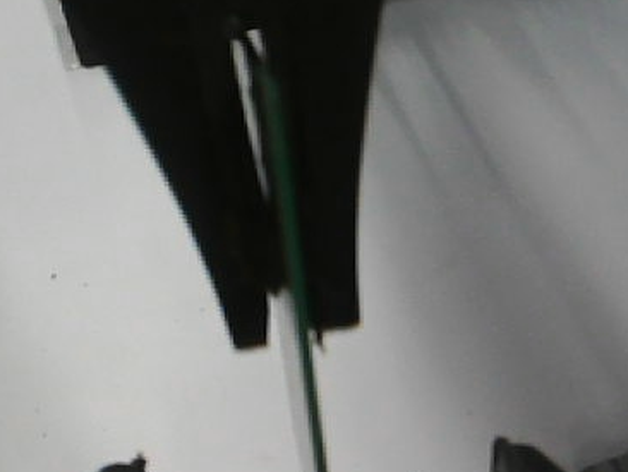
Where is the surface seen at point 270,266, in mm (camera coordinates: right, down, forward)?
(-5, 4, 103)

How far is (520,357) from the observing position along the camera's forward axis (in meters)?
0.307

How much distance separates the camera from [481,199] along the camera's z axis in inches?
13.39

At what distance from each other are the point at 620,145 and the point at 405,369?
140 mm

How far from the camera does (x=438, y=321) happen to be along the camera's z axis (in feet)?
1.023

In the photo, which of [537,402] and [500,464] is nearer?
[500,464]

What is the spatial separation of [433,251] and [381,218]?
24 mm

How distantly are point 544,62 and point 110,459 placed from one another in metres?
0.247

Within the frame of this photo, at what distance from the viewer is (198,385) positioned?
29.2 centimetres

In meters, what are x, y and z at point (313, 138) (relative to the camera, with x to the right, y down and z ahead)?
(0.000, -0.011, 0.098)

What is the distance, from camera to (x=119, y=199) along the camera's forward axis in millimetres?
327

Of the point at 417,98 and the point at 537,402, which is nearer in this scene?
the point at 537,402

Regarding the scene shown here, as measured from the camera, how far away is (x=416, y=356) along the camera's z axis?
30.5cm

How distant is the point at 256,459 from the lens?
0.922ft

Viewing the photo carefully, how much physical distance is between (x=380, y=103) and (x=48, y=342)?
0.544ft

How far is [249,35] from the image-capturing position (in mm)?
105

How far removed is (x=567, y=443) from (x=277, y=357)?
0.105 meters

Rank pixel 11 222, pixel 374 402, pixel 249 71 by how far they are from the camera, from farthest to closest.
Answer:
1. pixel 11 222
2. pixel 374 402
3. pixel 249 71

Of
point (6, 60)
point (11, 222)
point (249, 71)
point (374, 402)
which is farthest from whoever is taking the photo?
point (6, 60)

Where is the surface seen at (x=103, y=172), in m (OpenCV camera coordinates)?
(-0.082, -0.025, 0.332)

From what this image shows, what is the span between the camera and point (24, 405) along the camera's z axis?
0.283m

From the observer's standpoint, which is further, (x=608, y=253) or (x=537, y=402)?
(x=608, y=253)

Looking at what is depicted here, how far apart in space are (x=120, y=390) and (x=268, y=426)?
0.052 metres
